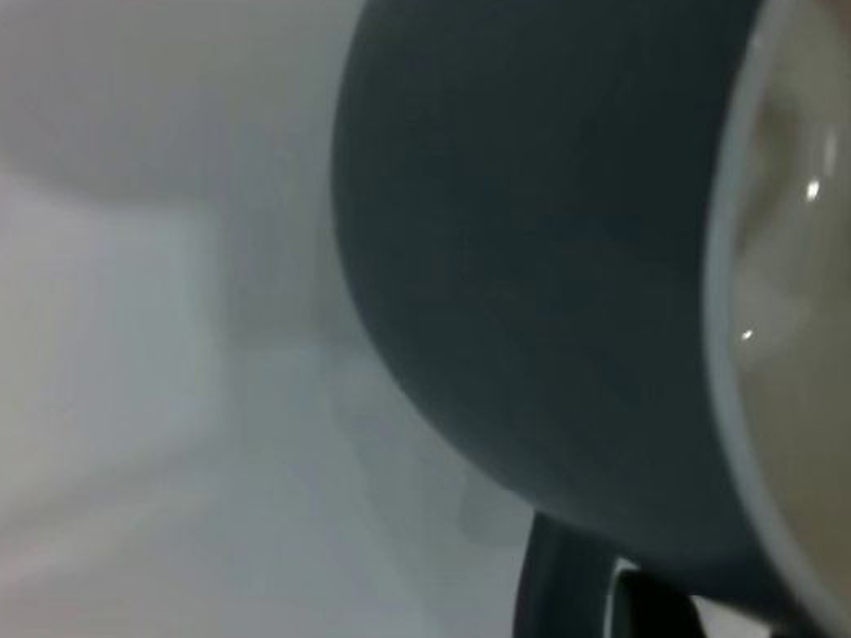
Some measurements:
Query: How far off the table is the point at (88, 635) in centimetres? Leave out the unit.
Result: 0.0
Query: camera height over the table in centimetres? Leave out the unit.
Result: 15.7
